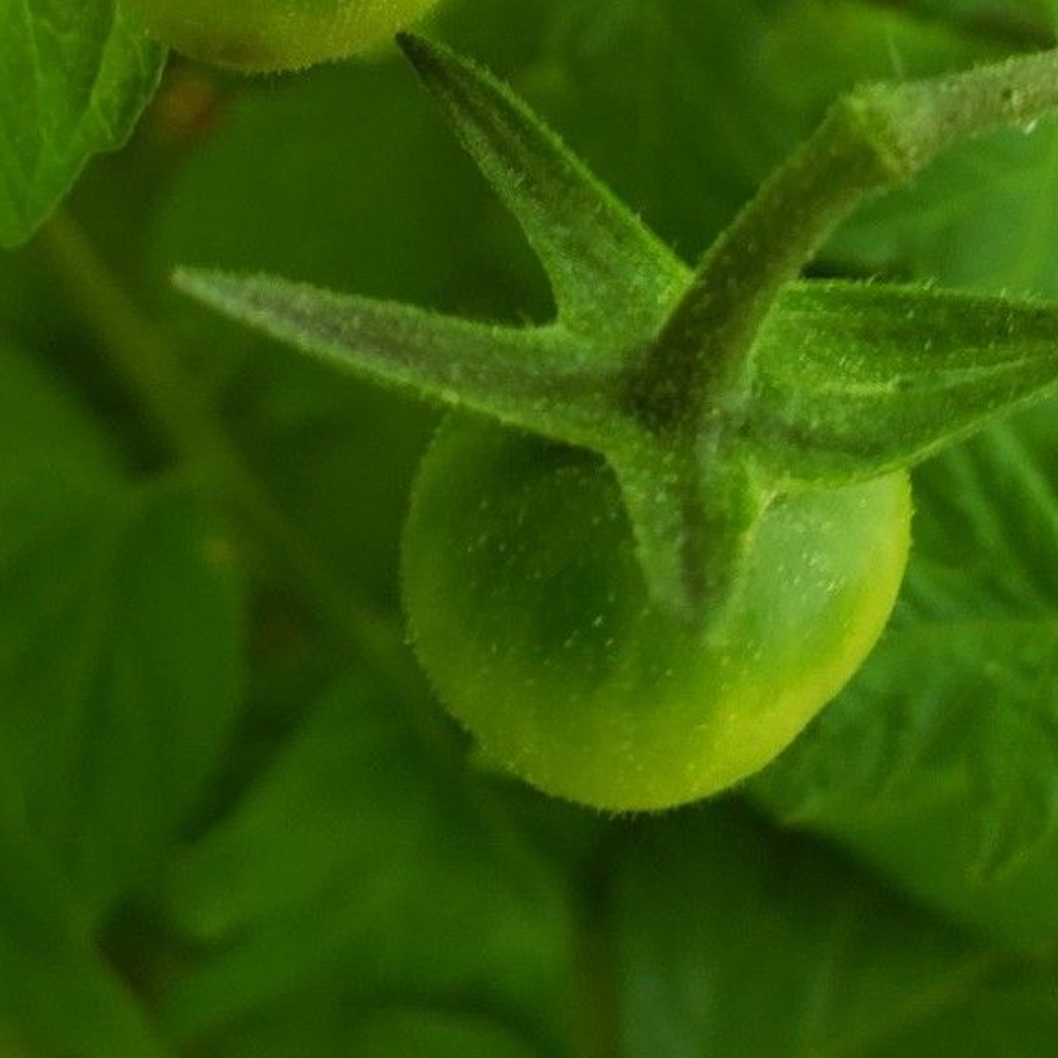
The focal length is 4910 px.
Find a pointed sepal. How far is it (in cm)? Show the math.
Location: (427, 351)
Opposite edges: (173, 278), (618, 406)
Size in pixels = sqrt((618 - 173)**2 + (406 - 278)**2) = 463 px
Actual size ~ 1.5 cm
Distance = focal length * actual size / size in pixels = 4910 * 1.5 / 463 = 15.9 cm
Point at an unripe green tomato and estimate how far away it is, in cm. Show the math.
Location: (621, 649)
Opposite edges: (401, 594), (871, 641)
Size in pixels = sqrt((871 - 401)**2 + (641 - 594)**2) = 472 px
Actual size ~ 1.5 cm
Distance = focal length * actual size / size in pixels = 4910 * 1.5 / 472 = 15.6 cm
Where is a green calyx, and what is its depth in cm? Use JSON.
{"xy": [625, 348], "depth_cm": 15.6}
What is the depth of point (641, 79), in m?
0.222
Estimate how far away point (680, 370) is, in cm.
15.4
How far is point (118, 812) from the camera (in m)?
0.230
